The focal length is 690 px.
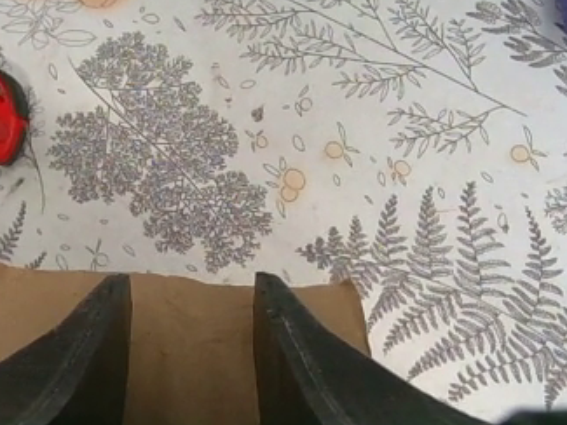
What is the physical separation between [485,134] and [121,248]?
18.7 centimetres

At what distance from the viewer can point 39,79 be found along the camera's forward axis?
0.339 metres

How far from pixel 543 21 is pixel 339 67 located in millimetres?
99

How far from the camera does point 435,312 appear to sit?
344 millimetres

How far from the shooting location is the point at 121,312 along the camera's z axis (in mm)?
124

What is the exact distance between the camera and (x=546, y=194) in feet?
1.128

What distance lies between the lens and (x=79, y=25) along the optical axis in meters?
0.339

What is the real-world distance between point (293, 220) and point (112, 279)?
208 mm

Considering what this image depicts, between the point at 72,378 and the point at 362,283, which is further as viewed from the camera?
the point at 362,283

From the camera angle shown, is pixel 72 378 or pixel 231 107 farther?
pixel 231 107

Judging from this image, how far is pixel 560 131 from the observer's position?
34.3 centimetres

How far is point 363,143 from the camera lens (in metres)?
0.342

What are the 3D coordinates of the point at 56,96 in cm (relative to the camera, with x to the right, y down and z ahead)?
(-11.6, -6.0, 33.9)

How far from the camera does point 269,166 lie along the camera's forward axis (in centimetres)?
34.2

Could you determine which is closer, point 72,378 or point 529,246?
point 72,378

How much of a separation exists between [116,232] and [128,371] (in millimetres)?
215

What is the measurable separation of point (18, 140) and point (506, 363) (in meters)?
0.260

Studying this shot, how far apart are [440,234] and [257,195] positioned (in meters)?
0.090

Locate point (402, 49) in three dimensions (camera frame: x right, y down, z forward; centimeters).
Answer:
(5.7, -8.0, 34.1)

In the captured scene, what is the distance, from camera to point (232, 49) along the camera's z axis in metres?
0.340

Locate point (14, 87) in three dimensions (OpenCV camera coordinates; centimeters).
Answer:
(-13.3, -6.2, 32.6)
